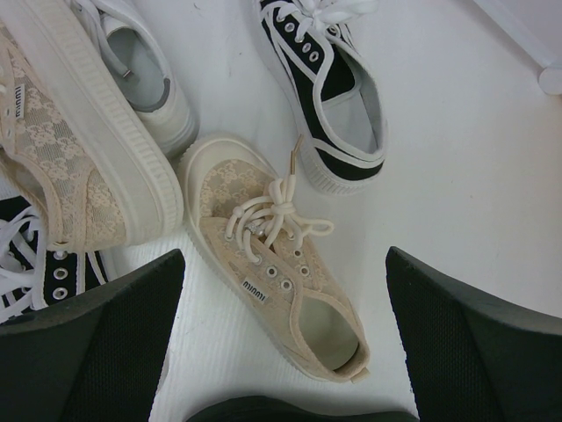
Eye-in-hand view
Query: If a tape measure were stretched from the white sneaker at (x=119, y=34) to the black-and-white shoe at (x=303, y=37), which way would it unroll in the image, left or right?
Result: right
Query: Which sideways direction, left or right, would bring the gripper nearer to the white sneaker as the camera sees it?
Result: left
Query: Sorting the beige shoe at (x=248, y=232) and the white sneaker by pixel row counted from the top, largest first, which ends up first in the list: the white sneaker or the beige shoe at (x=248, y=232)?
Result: the beige shoe
